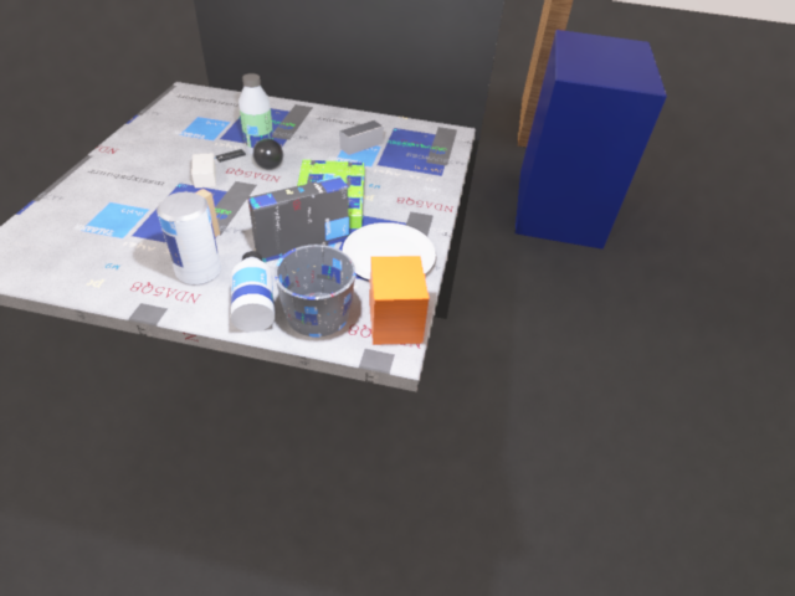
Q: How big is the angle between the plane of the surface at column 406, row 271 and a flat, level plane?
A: 0°.
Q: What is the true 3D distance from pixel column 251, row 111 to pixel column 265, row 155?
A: 4 inches.
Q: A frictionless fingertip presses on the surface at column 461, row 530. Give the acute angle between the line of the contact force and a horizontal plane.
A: 90°.
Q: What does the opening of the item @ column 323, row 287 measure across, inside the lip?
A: 4 inches.
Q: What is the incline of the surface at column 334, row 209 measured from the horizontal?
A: 90°.
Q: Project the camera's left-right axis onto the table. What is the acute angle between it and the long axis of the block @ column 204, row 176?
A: 77°.
